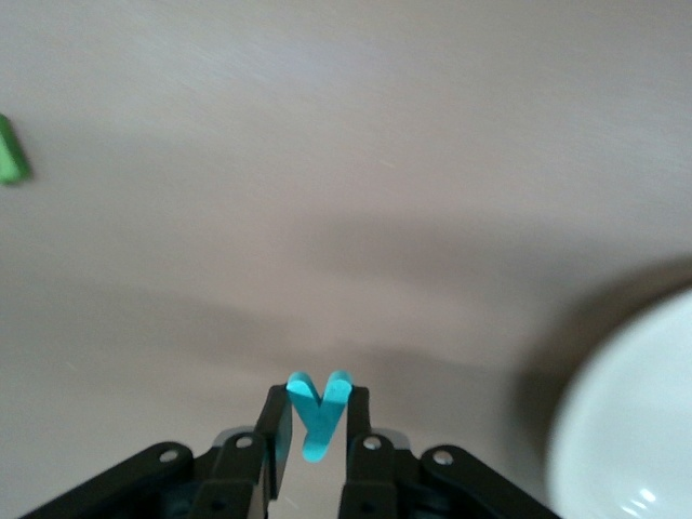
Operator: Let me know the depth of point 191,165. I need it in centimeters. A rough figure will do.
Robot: The camera is 20 centimeters from point 191,165.
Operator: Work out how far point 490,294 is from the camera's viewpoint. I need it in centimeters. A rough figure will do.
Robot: Maybe 21 centimeters.
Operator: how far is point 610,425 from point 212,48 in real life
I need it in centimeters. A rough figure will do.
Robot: Just about 27 centimeters.
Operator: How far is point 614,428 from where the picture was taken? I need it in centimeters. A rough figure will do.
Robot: The camera is 22 centimeters from point 614,428.
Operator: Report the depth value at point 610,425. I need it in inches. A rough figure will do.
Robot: 9 inches.
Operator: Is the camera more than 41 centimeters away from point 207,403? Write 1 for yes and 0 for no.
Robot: 0
